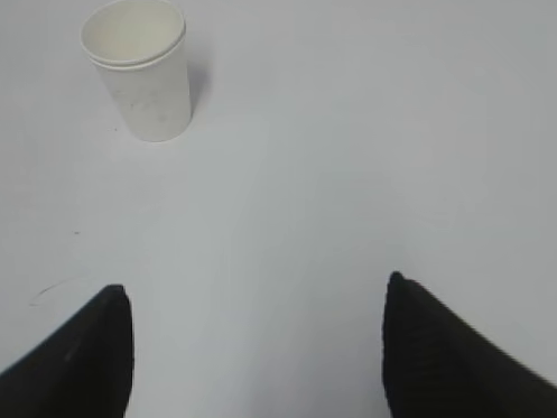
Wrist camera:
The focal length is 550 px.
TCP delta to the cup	Left 7.2cm; up 0.3cm; forward 26.8cm.
